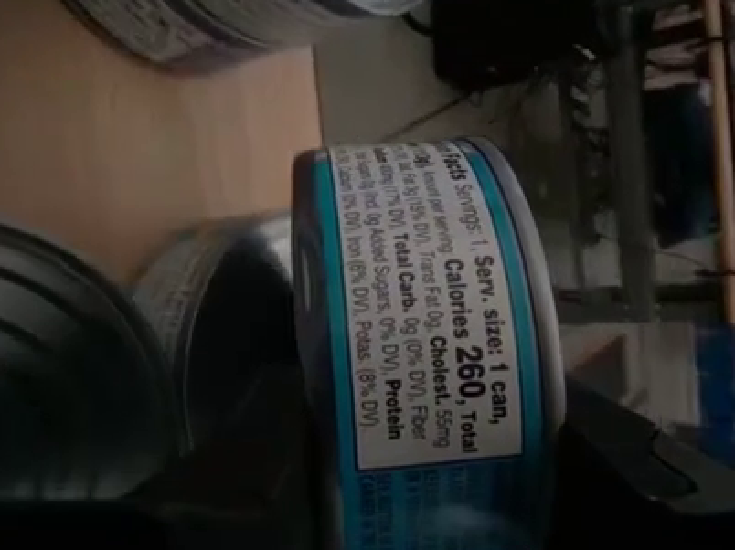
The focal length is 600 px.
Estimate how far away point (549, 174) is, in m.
2.459
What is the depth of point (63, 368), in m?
0.107
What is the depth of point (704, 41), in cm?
217.0
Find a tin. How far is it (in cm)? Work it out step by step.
Position in the image: (412, 366)
Edges: (306, 379), (557, 353)
Span in the image = sqrt((557 - 306)**2 + (379 - 353)**2) = 252 px
Real span ~ 3.4 cm
Distance = focal length * real span / span in the image = 600 * 3.4 / 252 = 8.1 cm
